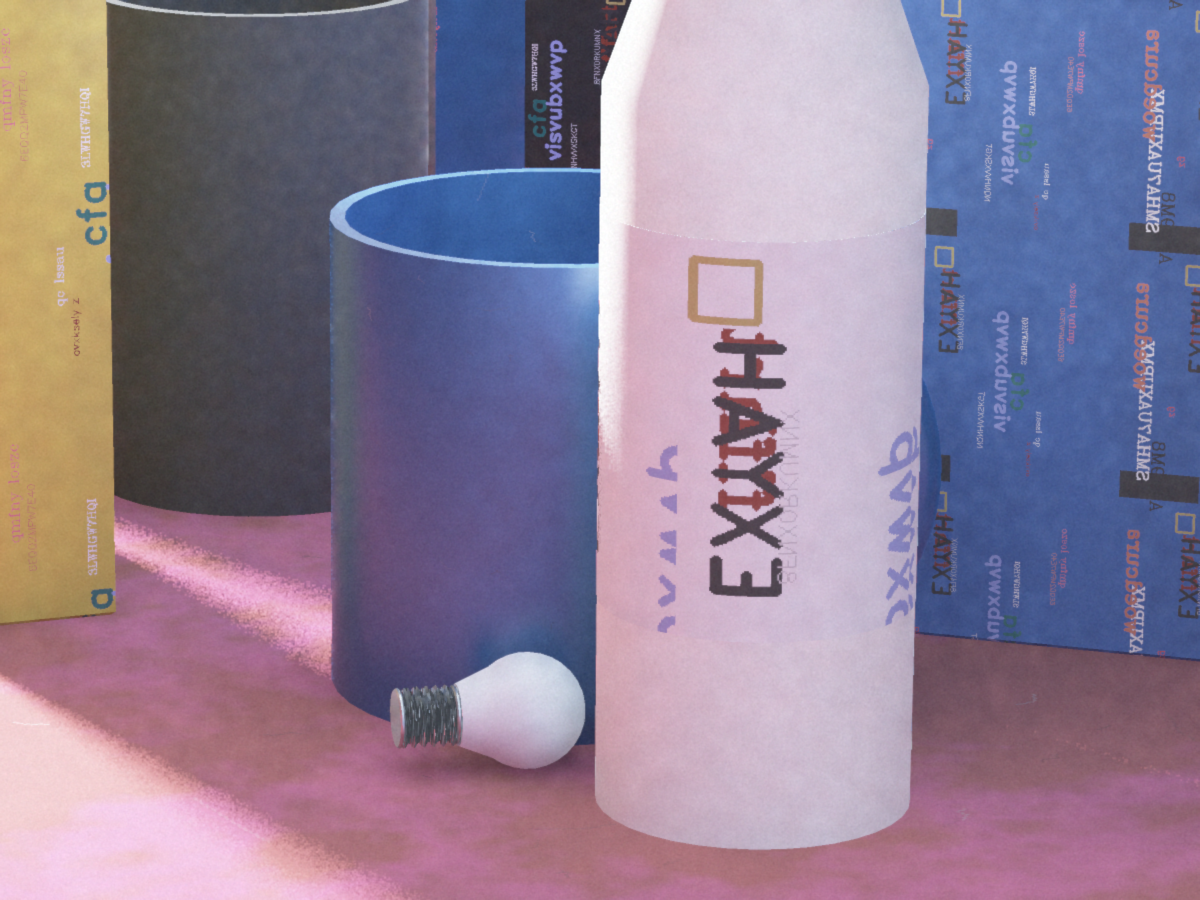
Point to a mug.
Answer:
(242, 232)

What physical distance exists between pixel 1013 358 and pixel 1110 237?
0.033m

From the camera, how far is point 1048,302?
1050mm

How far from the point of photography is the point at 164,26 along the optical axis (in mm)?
1134

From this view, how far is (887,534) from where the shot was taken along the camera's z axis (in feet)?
3.090

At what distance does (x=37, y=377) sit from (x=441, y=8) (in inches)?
13.40

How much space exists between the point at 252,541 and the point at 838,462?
0.243 metres

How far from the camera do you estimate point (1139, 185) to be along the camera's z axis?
3.405ft

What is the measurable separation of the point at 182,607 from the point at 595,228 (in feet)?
0.398

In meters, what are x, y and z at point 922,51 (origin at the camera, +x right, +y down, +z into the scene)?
(0.066, -0.081, 1.044)

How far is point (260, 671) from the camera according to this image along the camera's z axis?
1048mm

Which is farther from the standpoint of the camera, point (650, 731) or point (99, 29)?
point (99, 29)

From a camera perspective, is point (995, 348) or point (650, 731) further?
point (995, 348)

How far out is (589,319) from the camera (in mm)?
981

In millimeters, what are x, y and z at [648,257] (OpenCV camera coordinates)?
(9, -35, 926)

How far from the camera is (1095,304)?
1.047 m

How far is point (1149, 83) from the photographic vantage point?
103.2 centimetres

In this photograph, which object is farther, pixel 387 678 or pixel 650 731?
pixel 387 678
